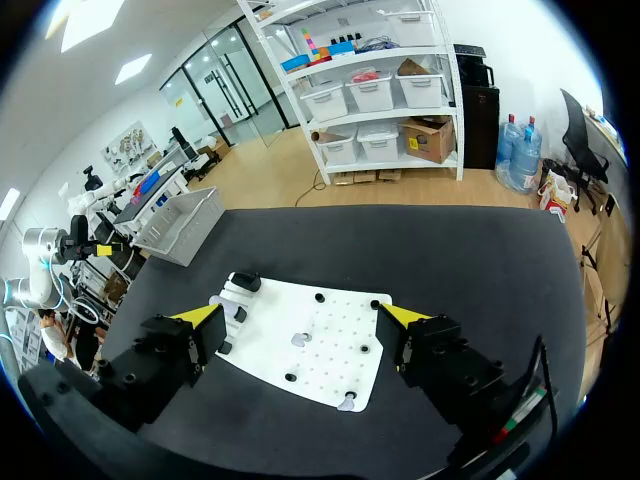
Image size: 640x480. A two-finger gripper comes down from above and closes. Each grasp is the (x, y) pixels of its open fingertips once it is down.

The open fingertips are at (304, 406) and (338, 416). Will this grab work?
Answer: No

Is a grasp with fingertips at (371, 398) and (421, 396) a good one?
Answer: No

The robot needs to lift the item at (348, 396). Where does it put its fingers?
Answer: [[334, 398], [366, 401]]

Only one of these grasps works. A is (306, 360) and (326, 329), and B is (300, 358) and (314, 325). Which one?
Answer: B

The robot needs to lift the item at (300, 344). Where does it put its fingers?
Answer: [[290, 339], [319, 339]]

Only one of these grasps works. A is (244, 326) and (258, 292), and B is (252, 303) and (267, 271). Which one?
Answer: B

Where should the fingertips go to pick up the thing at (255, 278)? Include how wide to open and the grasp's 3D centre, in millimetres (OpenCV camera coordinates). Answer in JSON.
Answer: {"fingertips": [[249, 303], [257, 269]], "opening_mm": 68, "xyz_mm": [-92, 90, 346]}

